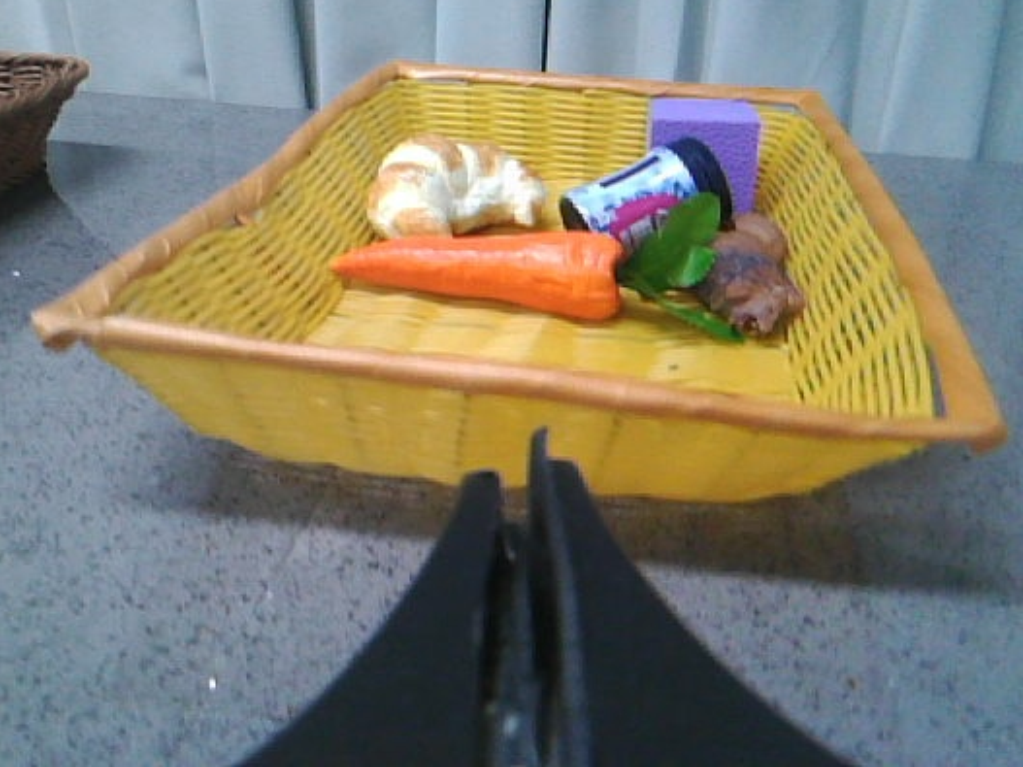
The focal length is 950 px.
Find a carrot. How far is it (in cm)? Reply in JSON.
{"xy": [560, 270], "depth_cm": 43.7}
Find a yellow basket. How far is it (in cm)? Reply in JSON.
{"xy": [284, 360], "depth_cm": 27.9}
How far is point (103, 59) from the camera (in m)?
0.812
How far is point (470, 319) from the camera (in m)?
0.447
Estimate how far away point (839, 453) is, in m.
0.284
